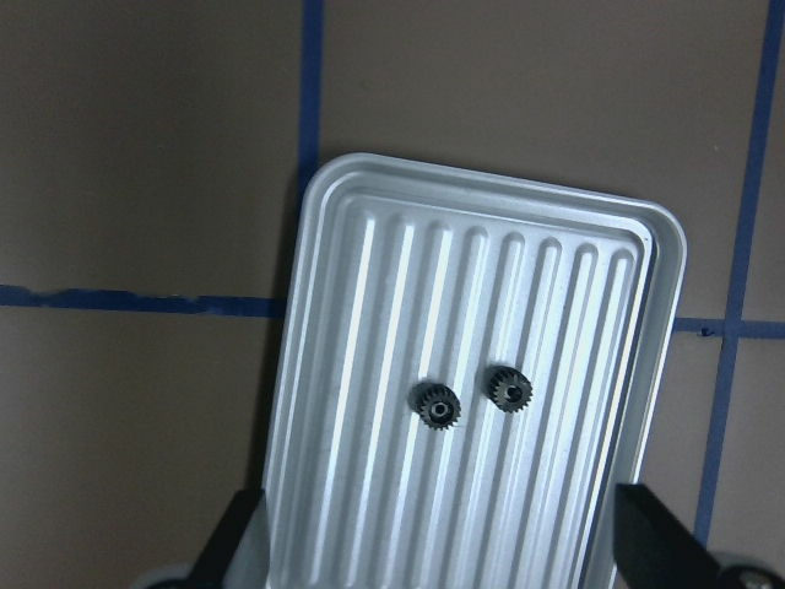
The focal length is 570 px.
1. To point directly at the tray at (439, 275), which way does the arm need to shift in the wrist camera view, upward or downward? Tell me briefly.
Camera frame says up.
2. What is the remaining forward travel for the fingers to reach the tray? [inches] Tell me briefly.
5.5 in along the approach axis.
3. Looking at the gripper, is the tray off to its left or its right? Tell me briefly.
From what I can see, right.
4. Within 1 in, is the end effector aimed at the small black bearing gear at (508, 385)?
Nope.
